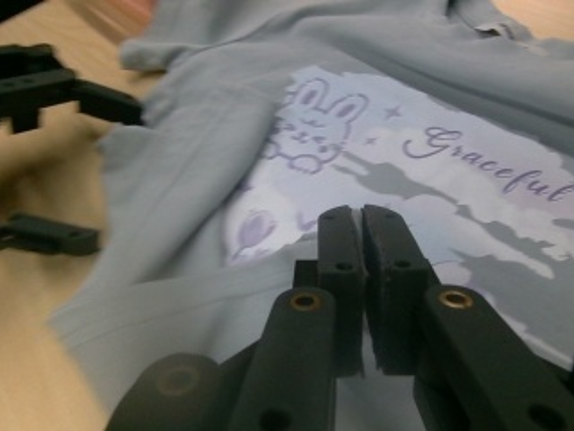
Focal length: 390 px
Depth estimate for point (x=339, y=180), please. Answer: 0.211 metres
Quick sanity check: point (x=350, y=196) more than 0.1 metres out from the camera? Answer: Yes
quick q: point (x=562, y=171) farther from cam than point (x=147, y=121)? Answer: No
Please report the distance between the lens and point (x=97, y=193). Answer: 0.255 metres
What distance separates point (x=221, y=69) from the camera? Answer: 0.284 metres
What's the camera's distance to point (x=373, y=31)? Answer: 0.251 metres
